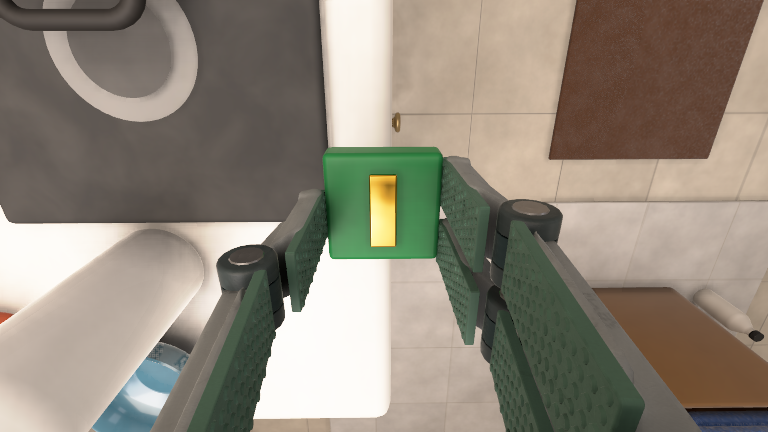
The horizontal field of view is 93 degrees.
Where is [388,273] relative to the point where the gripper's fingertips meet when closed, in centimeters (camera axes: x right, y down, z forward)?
(0.4, 4.2, 13.6)

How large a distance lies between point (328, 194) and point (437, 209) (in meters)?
0.057

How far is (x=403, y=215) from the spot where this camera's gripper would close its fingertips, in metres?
0.020

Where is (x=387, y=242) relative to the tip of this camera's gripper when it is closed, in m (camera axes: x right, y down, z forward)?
(0.002, 0.007, 0.019)

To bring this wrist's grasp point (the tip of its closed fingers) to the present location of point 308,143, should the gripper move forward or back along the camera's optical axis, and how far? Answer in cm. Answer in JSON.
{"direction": "forward", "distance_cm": 7.2}

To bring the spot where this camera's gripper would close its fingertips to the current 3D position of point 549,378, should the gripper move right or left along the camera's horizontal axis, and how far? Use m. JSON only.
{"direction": "right", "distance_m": 0.036}

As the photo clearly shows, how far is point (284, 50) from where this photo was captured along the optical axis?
0.225m

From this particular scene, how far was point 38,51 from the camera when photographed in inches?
8.82

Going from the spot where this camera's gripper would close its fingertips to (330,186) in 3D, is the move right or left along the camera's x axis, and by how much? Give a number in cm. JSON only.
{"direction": "left", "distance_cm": 2.7}

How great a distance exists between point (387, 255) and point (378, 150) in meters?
0.057

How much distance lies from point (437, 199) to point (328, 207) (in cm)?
5.6

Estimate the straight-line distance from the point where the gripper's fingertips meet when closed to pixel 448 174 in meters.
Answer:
0.040

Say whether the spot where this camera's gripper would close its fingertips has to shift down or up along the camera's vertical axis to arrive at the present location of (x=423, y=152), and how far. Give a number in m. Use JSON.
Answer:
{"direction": "up", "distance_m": 0.038}

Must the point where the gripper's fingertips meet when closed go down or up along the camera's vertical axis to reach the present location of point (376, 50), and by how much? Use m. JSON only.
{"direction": "up", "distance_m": 0.114}

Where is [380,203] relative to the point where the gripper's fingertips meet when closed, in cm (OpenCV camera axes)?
(-0.2, -1.3, 1.0)

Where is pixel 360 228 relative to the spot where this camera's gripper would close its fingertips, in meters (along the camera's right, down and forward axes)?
(-0.012, 0.000, 0.019)

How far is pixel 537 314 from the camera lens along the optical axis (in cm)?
8.7

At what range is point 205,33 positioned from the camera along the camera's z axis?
0.726ft

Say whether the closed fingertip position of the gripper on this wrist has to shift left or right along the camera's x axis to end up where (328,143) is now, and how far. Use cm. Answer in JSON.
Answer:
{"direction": "left", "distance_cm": 3.9}

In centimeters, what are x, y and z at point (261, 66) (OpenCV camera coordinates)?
(-7.6, -9.3, 22.9)
